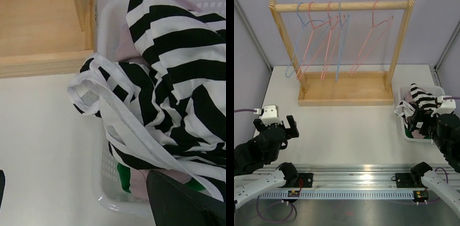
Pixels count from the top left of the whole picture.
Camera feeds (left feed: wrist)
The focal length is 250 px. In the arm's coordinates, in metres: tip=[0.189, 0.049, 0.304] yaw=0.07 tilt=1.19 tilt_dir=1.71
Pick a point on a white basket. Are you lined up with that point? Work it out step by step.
White basket: pixel (108, 25)
Going straight down, the gripper lands at: (102, 202)
Gap right in the picture: about 0.022 m
Gap up in the picture: about 0.280 m
Picture right, in the arm's axes = (cos(yaw), sin(yaw)) = (cos(0.07), sin(0.07)) = (0.998, 0.070)
Picture up, in the arm's axes = (-sin(yaw), cos(yaw)) = (-0.070, 0.998)
Move = gap right * picture right + gap up * picture up = 0.022 * (0.998, 0.070) + 0.280 * (-0.070, 0.998) = (0.002, 0.281) m
Target = tip + move = (0.189, 0.049) + (0.002, 0.281) = (0.191, 0.330) m
Distance to move = sqrt(0.002^2 + 0.281^2) = 0.281 m
Lined up (within 0.02 m)? 0.281 >= 0.02, so no
